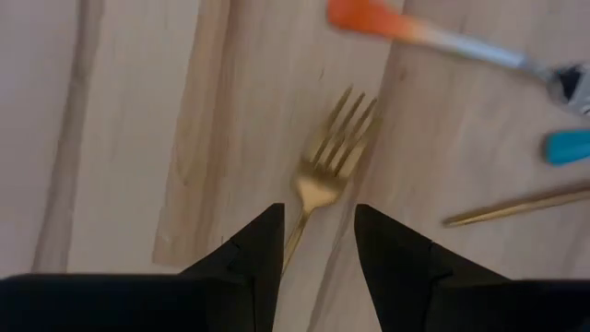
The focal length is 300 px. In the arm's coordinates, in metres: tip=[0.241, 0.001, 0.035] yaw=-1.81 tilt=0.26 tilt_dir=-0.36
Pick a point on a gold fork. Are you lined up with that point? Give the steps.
Gold fork: at (330, 157)
Spot straight below the gripper: (313, 196)
Gap right in the image ≈ 0.009 m
Gap up in the image ≈ 0.021 m
Image right, in the arm's axes = (cos(yaw), sin(yaw)) = (cos(-1.81), sin(-1.81)) = (-0.237, -0.972)
Image up, in the arm's axes = (-sin(yaw), cos(yaw)) = (0.972, -0.237)
Move = gap right × image right + gap up × image up = 0.009 × (-0.237, -0.972) + 0.021 × (0.972, -0.237) = (0.018, -0.014) m
Goal = tip + move = (0.241, 0.001) + (0.018, -0.014) = (0.259, -0.013) m
Distance to move = √(0.018² + (-0.014)²) = 0.023 m
Lined up (within 0.02 m)? 0.023 ≥ 0.02, so no
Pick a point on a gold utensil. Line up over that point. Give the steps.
Gold utensil: at (551, 199)
Spot straight below the gripper: (313, 196)
Gap right in the image ≈ 0.136 m
Gap up in the image ≈ -0.004 m
Image right, in the arm's axes = (cos(yaw), sin(yaw)) = (cos(-1.81), sin(-1.81)) = (-0.237, -0.972)
Image up, in the arm's axes = (-sin(yaw), cos(yaw)) = (0.972, -0.237)
Move = gap right × image right + gap up × image up = 0.136 × (-0.237, -0.972) + (-0.004) × (0.972, -0.237) = (-0.036, -0.131) m
Goal = tip + move = (0.241, 0.001) + (-0.036, -0.131) = (0.205, -0.130) m
Distance to move = √((-0.036)² + (-0.131)²) = 0.136 m
Already lined up (within 0.02 m)? 0.136 ≥ 0.02, so no
